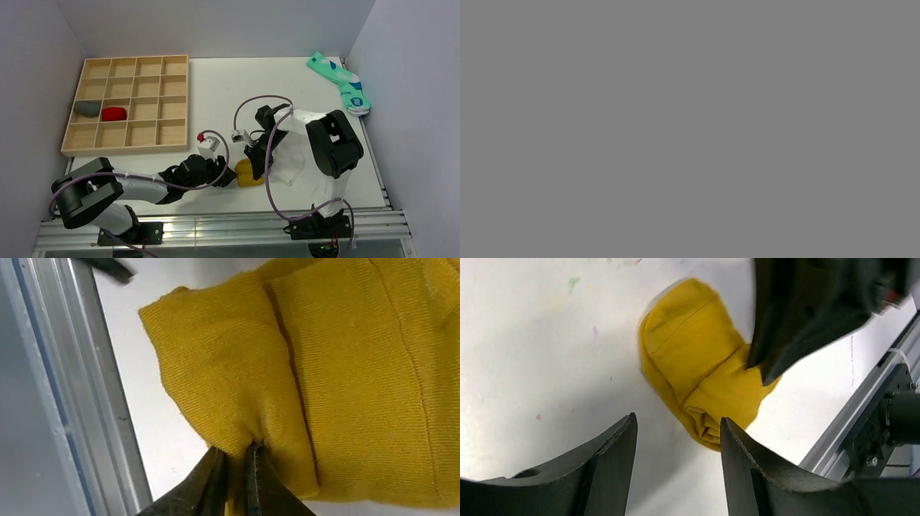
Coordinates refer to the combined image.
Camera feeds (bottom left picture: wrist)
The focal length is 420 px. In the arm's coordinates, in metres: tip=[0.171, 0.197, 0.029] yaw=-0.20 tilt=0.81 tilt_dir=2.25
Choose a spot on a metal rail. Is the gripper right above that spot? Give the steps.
Metal rail: at (65, 362)
Where the gripper would land: (275, 432)
Error right in the image ≈ -0.165 m
Error up in the image ≈ -0.003 m
Image right, in the arm's axes = (cos(yaw), sin(yaw)) = (cos(-0.20), sin(-0.20)) = (0.980, -0.199)
Image up, in the arm's axes = (-sin(yaw), cos(yaw)) = (0.199, 0.980)
Move = error right × image right + error up × image up = -0.165 × (0.980, -0.199) + (-0.003) × (0.199, 0.980) = (-0.162, 0.030) m
New position = tip + move = (0.171, 0.197) + (-0.162, 0.030) = (0.009, 0.227) m
Distance to move = √((-0.162)² + 0.030²) = 0.165 m
Lined up (within 0.02 m)? 0.165 ≥ 0.02, so no
